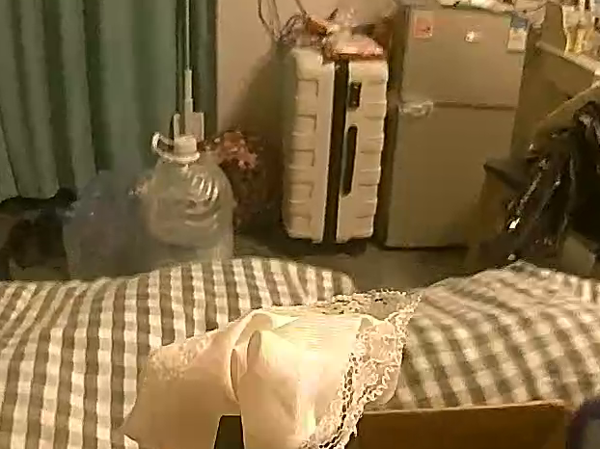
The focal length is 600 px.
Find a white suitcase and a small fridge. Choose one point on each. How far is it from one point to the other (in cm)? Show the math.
White suitcase: at (337, 100), depth ≈ 159.7 cm
Small fridge: at (454, 66), depth ≈ 162.0 cm
Gap across the image ≈ 38.1 cm
Depth gap = 162.0 - 159.7 = 2.3 cm
Total distance = sqrt(gap across the image^2 + depth gap^2) = sqrt(38.1^2 + 2.3^2) = 38.2 cm
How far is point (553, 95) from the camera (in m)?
1.748
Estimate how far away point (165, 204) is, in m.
1.503
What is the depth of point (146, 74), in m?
1.969
